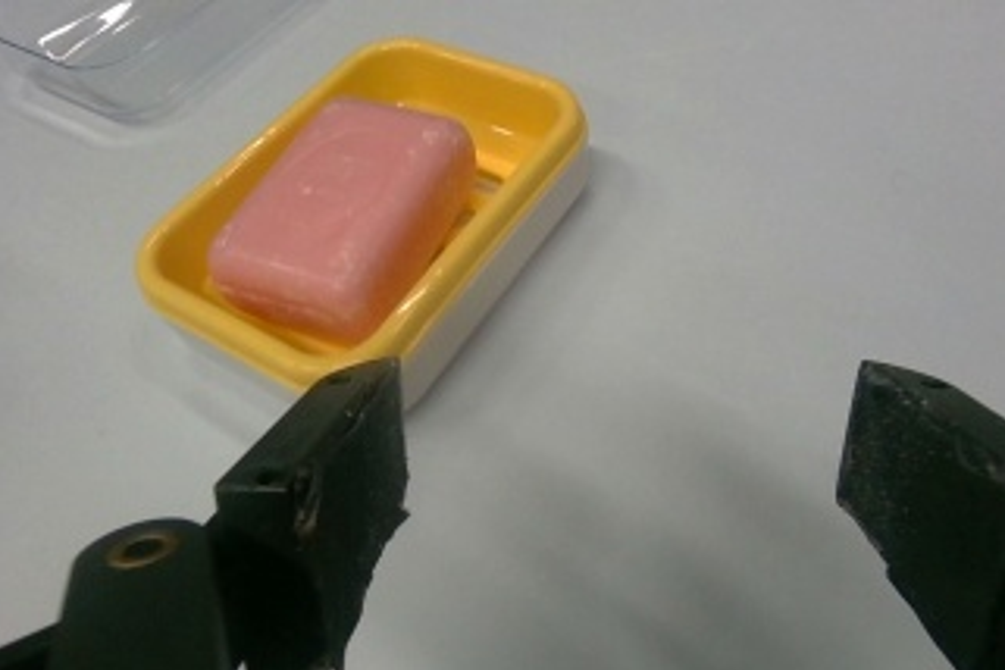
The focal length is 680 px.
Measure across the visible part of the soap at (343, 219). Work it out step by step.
True span ≈ 8.1 cm
Opposite edges: (268, 320), (426, 110)
Span in the image = √((426 − 268)² + (320 − 110)²) = 263 px
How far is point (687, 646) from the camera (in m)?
0.163
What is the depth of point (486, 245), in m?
0.191
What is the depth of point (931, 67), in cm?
26.9
